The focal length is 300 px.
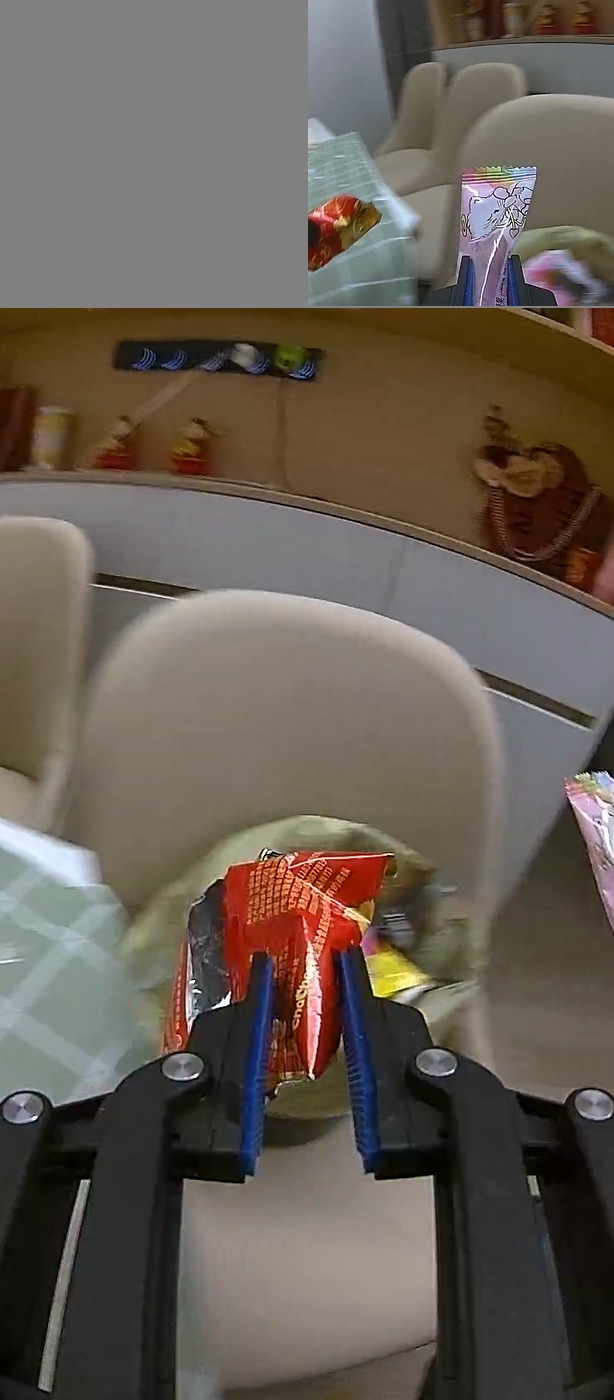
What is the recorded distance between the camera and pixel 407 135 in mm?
1626

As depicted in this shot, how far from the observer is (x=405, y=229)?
0.361 m

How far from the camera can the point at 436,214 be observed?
103.0cm

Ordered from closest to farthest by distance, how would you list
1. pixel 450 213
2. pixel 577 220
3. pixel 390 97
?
pixel 577 220, pixel 450 213, pixel 390 97

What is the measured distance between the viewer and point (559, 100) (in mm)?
422

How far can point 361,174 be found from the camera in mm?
544

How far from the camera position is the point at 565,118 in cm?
40.7

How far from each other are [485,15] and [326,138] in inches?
40.75

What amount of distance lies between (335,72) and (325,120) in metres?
0.376

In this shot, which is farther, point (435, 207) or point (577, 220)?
point (435, 207)

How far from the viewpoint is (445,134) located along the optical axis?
1180 millimetres

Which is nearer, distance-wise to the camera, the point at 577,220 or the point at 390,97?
the point at 577,220

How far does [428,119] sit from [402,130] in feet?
0.722

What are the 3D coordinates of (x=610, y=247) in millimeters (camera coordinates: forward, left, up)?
(348, -197, -121)

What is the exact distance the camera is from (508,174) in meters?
0.145

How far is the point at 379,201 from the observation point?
43.8 cm

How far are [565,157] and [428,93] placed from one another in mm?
1139

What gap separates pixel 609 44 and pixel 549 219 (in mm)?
584

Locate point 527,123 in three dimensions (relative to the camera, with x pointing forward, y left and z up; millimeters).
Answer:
(434, -97, 44)

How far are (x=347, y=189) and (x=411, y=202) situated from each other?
0.639 metres

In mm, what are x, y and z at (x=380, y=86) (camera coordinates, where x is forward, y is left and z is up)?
(2308, 642, 541)

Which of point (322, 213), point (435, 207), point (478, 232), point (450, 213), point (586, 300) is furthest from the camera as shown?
point (435, 207)

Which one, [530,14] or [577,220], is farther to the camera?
[530,14]
